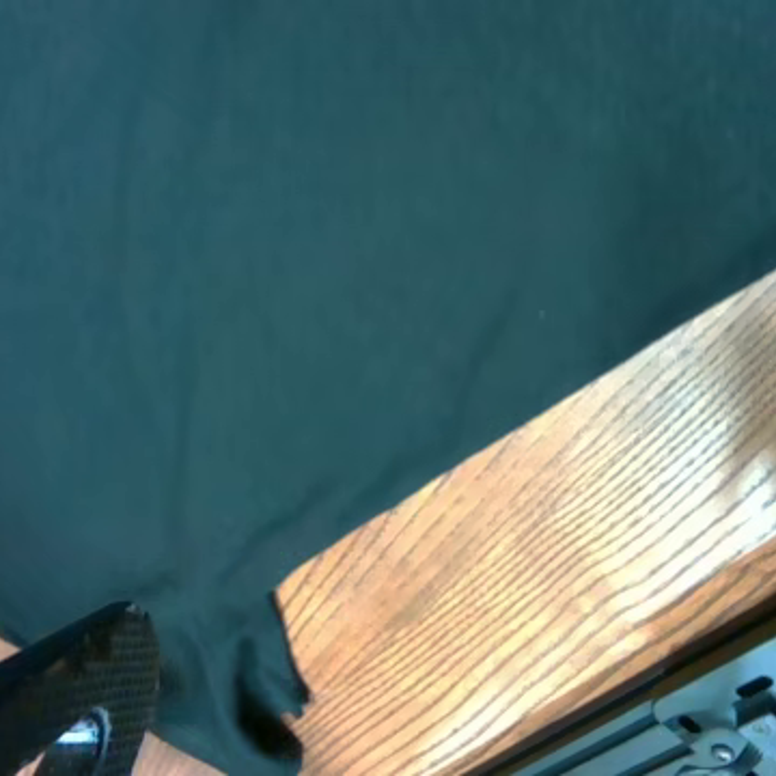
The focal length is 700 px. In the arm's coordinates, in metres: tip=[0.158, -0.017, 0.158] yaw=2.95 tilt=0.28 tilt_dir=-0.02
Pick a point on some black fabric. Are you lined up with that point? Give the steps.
Black fabric: pixel (231, 244)
Going straight down, the gripper lands at: (617, 270)
Offset right in the image ≈ -0.154 m
Offset up in the image ≈ -0.003 m
Image right, in the arm's axes = (cos(yaw), sin(yaw)) = (cos(2.95), sin(2.95)) = (-0.982, 0.190)
Image up, in the arm's axes = (-sin(yaw), cos(yaw)) = (-0.190, -0.982)
Move = offset right × image right + offset up × image up = -0.154 × (-0.982, 0.190) + (-0.003) × (-0.190, -0.982) = (0.152, -0.026) m
Goal = tip + move = (0.158, -0.017) + (0.152, -0.026) = (0.310, -0.043) m
Length of the move = √(0.152² + (-0.026)²) = 0.154 m
Lined up (within 0.02 m)? 0.154 ≥ 0.02, so no
